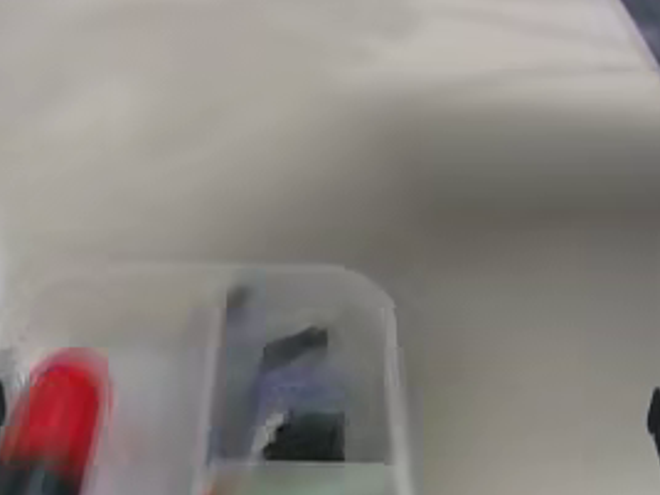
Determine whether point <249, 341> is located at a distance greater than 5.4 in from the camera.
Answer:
yes
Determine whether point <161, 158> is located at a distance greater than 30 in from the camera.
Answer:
no
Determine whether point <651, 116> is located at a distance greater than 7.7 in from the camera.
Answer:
yes
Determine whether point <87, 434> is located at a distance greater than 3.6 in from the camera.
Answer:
yes
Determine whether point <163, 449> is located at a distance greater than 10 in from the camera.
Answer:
no
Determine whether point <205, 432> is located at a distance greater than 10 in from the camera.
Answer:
no
